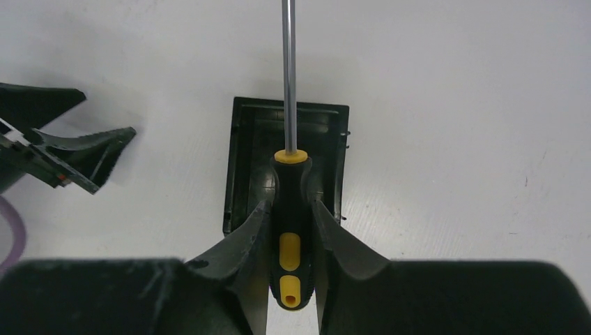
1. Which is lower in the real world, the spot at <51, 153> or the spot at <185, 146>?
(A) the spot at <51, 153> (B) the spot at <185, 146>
B
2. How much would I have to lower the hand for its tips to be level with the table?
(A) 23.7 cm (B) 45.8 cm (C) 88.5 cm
A
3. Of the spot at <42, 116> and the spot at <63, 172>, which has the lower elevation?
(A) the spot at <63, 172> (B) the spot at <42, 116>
B
